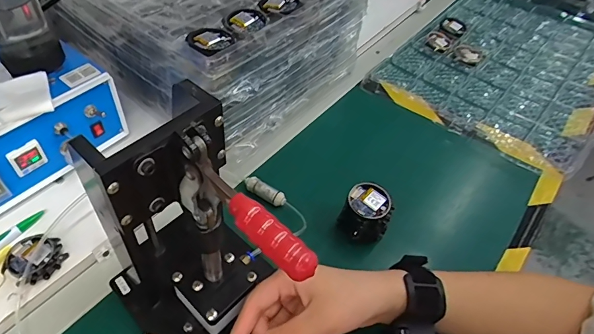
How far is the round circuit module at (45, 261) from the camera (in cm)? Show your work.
Endpoints: (6, 257), (68, 257)
Physical span ~ 6.5 cm
Apparent span = 68 - 6 = 62 px
Focal length ~ 400 px
Depth = focal length * physical span / apparent span = 400 * 6.5 / 62 = 41.9 cm
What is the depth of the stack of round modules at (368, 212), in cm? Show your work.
Endpoints: (378, 184), (354, 241)
Physical span ~ 6.9 cm
Apparent span = sqrt((378 - 354)**2 + (241 - 184)**2) = 62 px
Depth = focal length * physical span / apparent span = 400 * 6.9 / 62 = 44.5 cm
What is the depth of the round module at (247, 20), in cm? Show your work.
Endpoints: (224, 26), (267, 17)
Physical span ~ 5.1 cm
Apparent span = sqrt((267 - 224)**2 + (26 - 17)**2) = 44 px
Depth = focal length * physical span / apparent span = 400 * 5.1 / 44 = 46.4 cm
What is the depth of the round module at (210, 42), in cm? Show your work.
Endpoints: (190, 47), (231, 33)
Physical span ~ 4.7 cm
Apparent span = sqrt((231 - 190)**2 + (47 - 33)**2) = 43 px
Depth = focal length * physical span / apparent span = 400 * 4.7 / 43 = 43.7 cm
